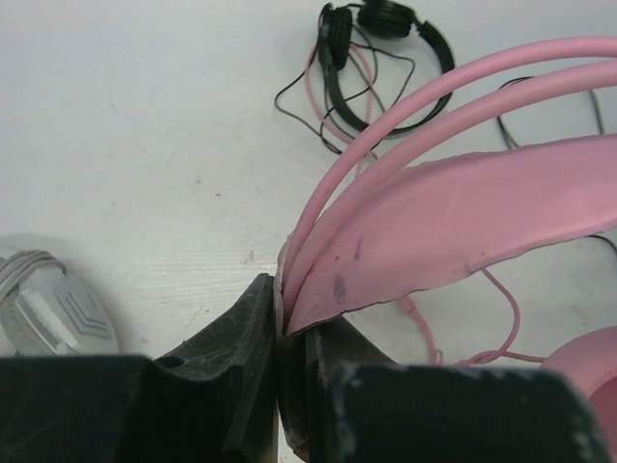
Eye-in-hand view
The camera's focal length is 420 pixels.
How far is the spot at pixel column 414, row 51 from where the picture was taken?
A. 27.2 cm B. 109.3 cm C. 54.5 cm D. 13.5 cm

C

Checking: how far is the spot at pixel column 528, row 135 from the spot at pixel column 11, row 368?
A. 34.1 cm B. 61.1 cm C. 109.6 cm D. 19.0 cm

B

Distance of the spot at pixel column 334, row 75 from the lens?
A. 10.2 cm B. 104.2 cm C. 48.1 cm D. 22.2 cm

C

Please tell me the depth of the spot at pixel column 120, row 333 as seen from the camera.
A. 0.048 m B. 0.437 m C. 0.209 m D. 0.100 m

B

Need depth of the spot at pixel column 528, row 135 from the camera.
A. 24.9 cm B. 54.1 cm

B

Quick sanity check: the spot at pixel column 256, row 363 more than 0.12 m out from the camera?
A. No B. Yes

A

